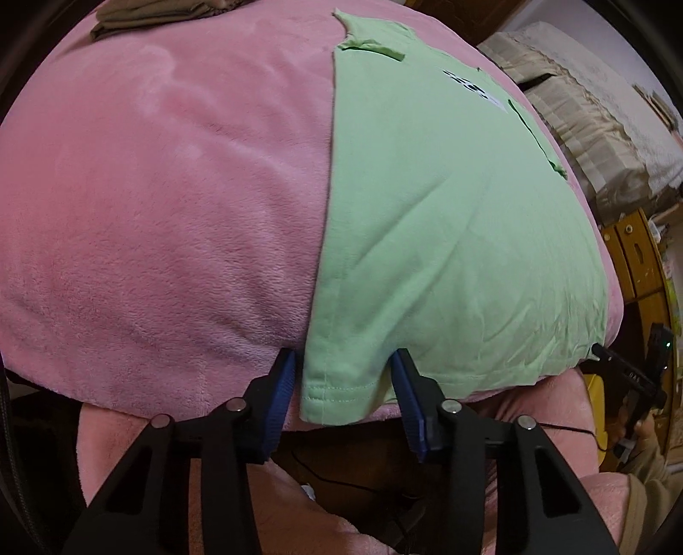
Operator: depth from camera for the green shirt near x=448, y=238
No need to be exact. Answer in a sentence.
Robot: It's roughly 129 mm from the lens.
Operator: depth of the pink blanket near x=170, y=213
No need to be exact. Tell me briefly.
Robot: Roughly 89 mm.
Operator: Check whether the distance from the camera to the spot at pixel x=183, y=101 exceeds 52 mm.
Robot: Yep
